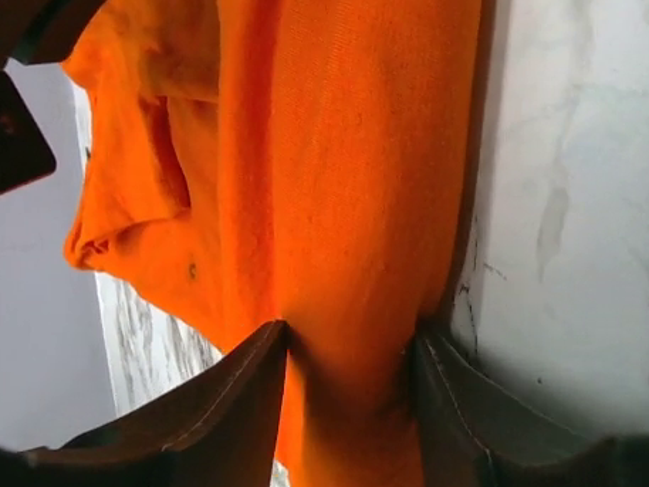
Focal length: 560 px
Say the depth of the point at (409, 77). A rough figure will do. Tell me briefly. Maybe 12 cm.
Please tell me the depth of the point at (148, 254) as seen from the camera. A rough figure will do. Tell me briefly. I'd say 34 cm.
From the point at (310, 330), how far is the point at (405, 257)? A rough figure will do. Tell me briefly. Around 3 cm, point to point.
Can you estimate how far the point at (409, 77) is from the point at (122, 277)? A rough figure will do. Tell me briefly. Just about 32 cm.
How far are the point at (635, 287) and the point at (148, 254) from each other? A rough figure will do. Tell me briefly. Around 30 cm, point to point.
